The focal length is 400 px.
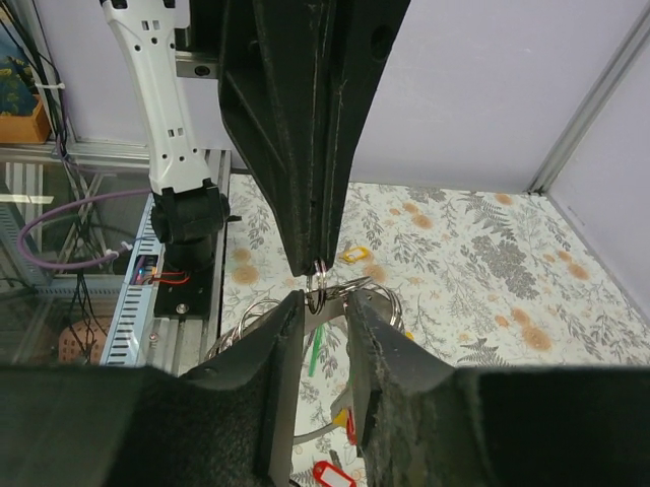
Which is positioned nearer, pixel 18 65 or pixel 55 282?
pixel 55 282

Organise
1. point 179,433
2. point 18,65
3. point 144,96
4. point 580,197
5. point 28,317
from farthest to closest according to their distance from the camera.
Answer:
1. point 580,197
2. point 18,65
3. point 28,317
4. point 144,96
5. point 179,433

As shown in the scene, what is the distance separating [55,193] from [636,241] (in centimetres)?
103.2

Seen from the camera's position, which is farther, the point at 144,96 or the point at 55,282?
the point at 55,282

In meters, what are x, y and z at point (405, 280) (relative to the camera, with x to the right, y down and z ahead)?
(0.124, 0.052, 0.638)

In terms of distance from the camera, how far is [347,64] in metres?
0.117

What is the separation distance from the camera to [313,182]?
0.131 meters

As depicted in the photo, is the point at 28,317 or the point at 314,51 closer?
the point at 314,51

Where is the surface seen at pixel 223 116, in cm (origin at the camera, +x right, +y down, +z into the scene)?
(-4.3, -5.4, 16.1)

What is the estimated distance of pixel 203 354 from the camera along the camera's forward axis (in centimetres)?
48.8

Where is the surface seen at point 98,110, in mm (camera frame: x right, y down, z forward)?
(-414, -248, 707)

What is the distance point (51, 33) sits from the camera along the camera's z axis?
614mm

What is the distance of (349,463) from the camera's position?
430 mm

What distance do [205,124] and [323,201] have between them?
0.708 meters

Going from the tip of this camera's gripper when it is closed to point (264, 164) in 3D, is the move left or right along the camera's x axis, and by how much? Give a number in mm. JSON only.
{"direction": "left", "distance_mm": 25}

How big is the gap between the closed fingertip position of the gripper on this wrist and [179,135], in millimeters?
365

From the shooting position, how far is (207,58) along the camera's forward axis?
0.502 ft

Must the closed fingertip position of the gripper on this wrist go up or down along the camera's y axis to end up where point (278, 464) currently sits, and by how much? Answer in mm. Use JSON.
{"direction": "down", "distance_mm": 19}

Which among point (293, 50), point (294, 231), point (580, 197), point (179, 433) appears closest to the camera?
point (179, 433)

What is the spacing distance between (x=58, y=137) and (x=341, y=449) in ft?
2.291

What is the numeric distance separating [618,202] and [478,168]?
0.280m

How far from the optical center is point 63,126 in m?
0.695

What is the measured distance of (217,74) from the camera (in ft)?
0.508

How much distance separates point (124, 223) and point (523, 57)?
76.5cm

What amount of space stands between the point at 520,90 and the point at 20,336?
914mm

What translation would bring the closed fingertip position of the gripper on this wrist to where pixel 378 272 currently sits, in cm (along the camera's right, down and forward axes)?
(8.0, 2.1, 49.1)

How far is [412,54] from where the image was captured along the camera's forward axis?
2.327 ft
